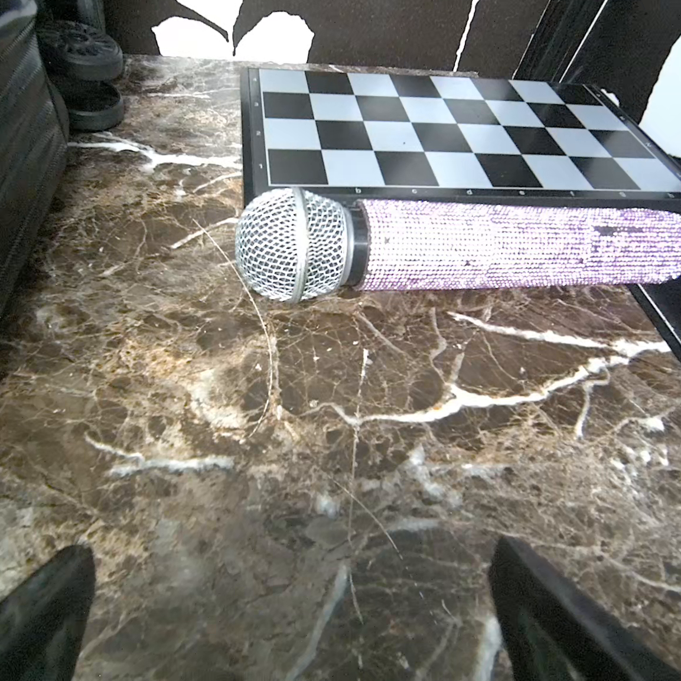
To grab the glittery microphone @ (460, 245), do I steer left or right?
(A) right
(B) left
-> A
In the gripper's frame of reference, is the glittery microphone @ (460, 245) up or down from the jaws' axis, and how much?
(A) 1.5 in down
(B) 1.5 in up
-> B
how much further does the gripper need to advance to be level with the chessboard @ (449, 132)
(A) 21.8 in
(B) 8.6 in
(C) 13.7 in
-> B
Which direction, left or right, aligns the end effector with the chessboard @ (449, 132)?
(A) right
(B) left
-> A
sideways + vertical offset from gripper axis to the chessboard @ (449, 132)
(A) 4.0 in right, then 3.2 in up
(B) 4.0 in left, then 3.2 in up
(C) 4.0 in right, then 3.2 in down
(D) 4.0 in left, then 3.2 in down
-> A
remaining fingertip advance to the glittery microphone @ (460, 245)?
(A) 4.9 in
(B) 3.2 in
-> A
